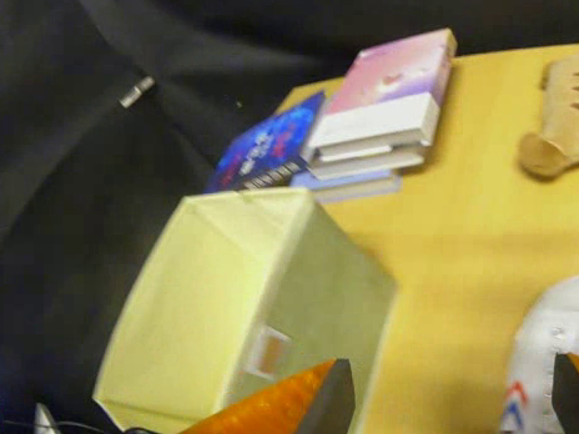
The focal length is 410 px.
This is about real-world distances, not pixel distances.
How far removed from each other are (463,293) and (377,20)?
614 mm

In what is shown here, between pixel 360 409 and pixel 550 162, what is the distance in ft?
1.143

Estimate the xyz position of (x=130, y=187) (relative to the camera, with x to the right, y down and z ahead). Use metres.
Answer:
(-0.455, -0.083, 1.085)

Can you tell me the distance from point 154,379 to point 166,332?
0.066m

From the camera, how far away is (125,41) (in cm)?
99.6

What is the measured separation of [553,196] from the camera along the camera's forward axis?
35.5 centimetres

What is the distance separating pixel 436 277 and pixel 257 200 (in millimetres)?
198

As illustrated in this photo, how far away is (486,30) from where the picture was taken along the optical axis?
1.925 feet

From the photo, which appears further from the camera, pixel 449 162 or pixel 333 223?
pixel 449 162

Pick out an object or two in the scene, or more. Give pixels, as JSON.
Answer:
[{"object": "pale yellow storage box", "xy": [245, 297]}]

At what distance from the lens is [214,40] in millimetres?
983

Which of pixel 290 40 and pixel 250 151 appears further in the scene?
pixel 290 40

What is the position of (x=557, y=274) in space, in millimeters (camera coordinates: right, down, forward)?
(234, 64, 306)

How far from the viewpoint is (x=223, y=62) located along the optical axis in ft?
3.377

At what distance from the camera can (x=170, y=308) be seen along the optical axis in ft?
1.462

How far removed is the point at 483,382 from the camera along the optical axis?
29.5 cm

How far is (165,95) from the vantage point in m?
1.117

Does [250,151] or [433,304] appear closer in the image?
[433,304]
